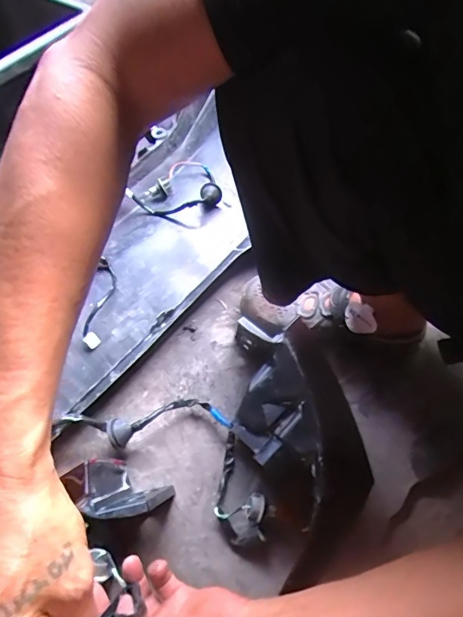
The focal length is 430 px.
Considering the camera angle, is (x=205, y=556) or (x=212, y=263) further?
(x=212, y=263)

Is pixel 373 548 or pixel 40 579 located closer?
pixel 40 579

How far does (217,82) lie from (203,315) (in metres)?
0.427

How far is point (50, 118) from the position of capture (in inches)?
9.59

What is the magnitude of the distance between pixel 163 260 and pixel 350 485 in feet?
1.435

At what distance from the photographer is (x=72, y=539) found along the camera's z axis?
244mm

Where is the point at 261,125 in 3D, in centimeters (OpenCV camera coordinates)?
(1.9, -11.6, 27.2)

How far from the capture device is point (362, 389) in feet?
2.001

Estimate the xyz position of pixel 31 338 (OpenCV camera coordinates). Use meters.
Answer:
(-0.114, 0.017, 0.245)

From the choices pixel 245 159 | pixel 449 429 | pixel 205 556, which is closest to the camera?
pixel 245 159

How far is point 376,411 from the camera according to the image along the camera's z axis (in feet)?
1.978

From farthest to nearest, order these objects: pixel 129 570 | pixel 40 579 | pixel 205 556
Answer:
pixel 205 556, pixel 129 570, pixel 40 579

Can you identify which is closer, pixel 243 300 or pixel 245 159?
pixel 245 159

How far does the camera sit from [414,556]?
0.299 m

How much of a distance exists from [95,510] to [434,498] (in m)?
0.413

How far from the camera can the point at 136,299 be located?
66.7 cm

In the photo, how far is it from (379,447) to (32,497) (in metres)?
0.478

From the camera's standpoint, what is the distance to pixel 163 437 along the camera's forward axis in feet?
1.880

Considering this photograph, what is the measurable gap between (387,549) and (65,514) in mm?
434

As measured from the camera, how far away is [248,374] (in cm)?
61.3

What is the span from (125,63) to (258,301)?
1.335 feet

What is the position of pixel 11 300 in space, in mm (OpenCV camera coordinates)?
(-125, -5, 244)

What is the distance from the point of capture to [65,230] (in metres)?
0.250
